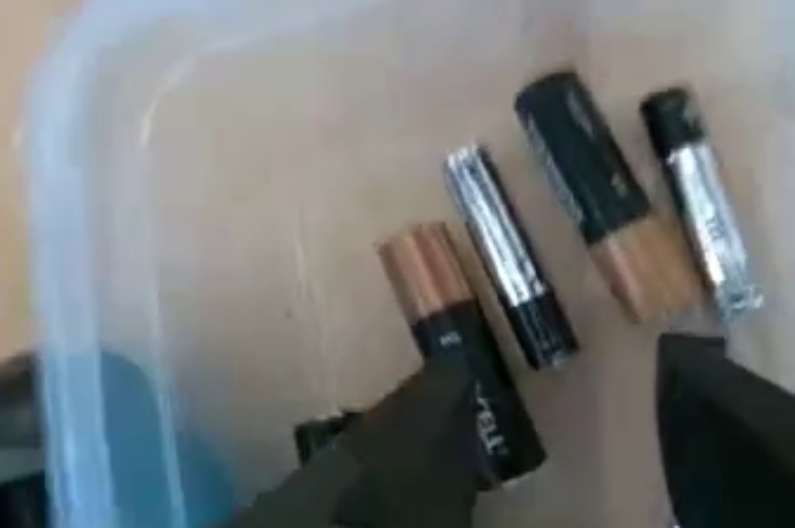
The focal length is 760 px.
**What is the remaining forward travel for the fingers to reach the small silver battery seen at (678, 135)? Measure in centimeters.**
4.9 centimeters

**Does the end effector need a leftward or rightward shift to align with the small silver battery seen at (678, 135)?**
right

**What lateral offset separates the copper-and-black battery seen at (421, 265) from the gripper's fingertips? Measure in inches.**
1.0 inches to the left

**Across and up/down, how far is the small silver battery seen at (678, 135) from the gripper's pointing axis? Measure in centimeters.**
2.5 centimeters to the right, 2.5 centimeters up

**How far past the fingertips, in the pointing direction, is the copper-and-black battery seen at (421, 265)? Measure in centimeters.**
3.8 centimeters

